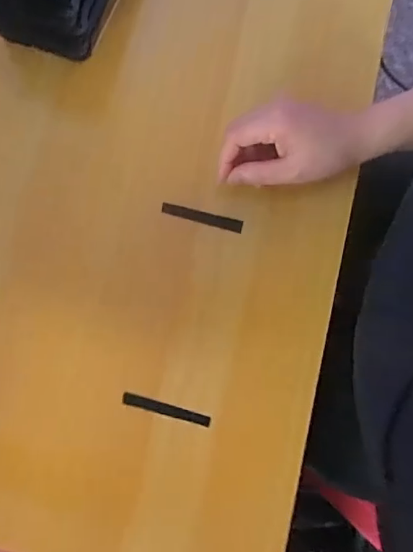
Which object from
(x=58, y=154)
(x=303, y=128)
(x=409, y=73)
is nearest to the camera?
(x=303, y=128)

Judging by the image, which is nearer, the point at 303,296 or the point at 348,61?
the point at 303,296

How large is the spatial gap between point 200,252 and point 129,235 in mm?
66

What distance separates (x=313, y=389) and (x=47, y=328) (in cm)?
22.6

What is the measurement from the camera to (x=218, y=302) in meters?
0.44

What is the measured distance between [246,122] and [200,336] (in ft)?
0.60

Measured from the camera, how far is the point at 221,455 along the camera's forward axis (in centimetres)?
40.6

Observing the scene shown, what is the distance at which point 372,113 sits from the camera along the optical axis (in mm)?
427

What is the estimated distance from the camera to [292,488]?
0.39 meters

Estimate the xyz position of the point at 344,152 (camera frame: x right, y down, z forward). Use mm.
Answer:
(114, -102, 414)

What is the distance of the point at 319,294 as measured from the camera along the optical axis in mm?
431

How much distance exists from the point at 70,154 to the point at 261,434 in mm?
304

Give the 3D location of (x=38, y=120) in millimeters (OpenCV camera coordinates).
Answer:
(-164, -152, 468)

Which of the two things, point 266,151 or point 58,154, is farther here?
point 58,154

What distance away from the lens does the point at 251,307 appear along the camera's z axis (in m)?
0.44

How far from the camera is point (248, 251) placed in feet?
1.44

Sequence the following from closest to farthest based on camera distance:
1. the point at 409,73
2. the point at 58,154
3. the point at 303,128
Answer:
the point at 303,128, the point at 58,154, the point at 409,73

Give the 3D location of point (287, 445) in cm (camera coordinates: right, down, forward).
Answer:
(6.1, 12.9, 40.1)

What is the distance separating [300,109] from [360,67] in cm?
13.9

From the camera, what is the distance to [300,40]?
19.78 inches

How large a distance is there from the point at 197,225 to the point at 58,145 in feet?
0.53

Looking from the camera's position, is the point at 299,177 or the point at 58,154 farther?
the point at 58,154

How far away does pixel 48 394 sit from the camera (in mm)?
415
